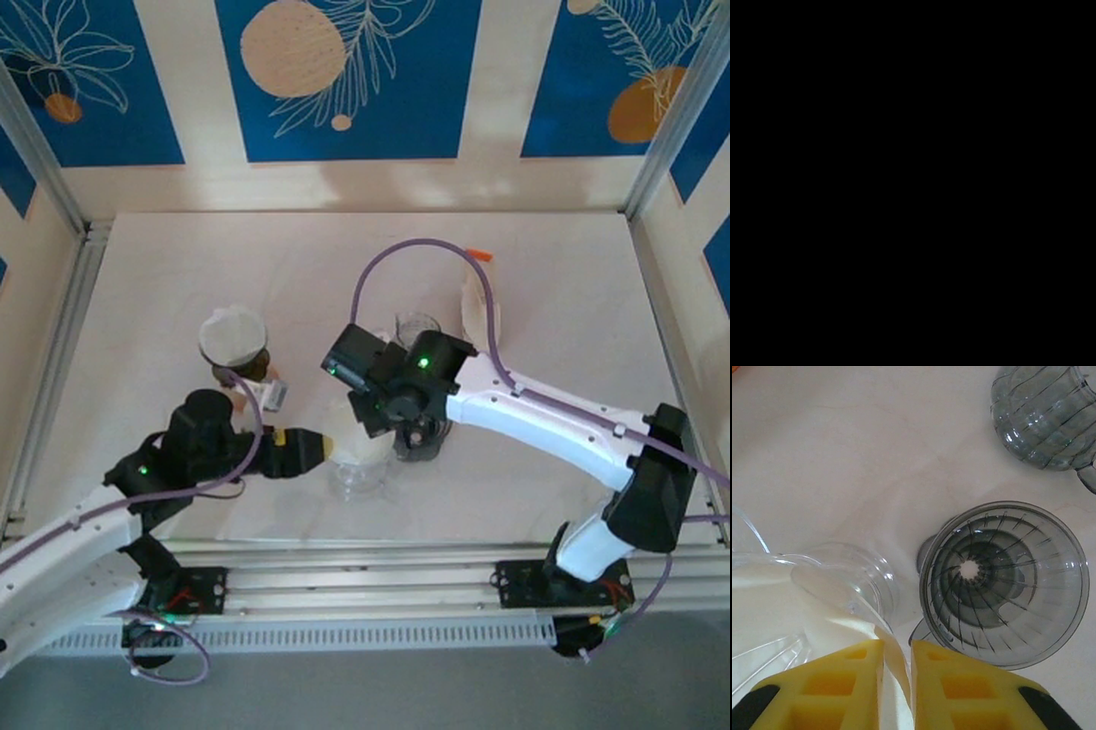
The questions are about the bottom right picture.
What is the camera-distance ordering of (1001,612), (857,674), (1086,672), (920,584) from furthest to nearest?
1. (1086,672)
2. (1001,612)
3. (920,584)
4. (857,674)

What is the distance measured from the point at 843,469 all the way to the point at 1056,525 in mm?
171

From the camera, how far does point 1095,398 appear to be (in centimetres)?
17.7

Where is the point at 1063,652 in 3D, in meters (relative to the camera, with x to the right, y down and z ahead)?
(0.137, 0.096, 0.282)

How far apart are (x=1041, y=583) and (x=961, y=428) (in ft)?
0.473

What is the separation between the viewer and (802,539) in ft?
0.834

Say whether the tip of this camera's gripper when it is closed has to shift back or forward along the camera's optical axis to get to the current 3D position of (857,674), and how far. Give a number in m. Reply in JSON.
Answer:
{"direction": "back", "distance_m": 0.026}

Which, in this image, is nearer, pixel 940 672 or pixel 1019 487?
pixel 940 672

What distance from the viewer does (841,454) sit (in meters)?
0.253

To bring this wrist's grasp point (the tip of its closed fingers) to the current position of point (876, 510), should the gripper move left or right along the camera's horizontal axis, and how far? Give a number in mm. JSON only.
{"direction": "left", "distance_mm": 28}

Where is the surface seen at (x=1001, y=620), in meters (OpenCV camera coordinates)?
(0.064, 0.053, 0.224)

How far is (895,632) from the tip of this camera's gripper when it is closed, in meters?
0.179

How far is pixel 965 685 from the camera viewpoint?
72 millimetres

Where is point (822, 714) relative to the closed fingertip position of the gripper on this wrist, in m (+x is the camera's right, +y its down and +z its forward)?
(-0.013, -0.001, -0.037)

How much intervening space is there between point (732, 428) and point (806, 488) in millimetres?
80

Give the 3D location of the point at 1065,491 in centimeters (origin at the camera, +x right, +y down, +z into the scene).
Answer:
(13.4, -5.0, 27.2)

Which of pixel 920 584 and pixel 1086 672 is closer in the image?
pixel 920 584

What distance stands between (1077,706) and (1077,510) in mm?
182

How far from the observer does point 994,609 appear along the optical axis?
0.234 metres

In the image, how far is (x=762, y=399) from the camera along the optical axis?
24.3cm

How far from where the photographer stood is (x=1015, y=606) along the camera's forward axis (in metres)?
0.228

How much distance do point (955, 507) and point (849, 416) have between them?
0.395 ft

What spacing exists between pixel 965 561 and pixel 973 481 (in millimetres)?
70

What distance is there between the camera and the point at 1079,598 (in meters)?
0.195

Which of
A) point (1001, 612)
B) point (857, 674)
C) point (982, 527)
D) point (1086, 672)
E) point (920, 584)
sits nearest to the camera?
point (857, 674)

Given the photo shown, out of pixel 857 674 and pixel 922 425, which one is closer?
pixel 857 674

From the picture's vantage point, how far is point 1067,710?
28.6 centimetres
